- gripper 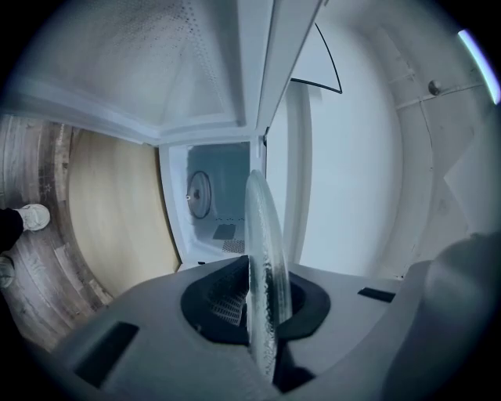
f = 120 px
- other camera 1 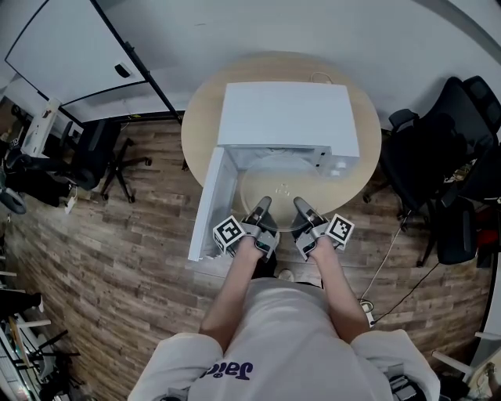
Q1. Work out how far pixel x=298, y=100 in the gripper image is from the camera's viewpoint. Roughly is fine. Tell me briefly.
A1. About 887 millimetres from the camera.

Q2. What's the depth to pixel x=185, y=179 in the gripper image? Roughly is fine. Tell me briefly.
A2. 314 millimetres, roughly.

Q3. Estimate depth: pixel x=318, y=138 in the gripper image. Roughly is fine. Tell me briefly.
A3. Looks like 832 millimetres.

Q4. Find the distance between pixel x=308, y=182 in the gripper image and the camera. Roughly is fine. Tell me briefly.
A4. Somewhere near 945 millimetres.

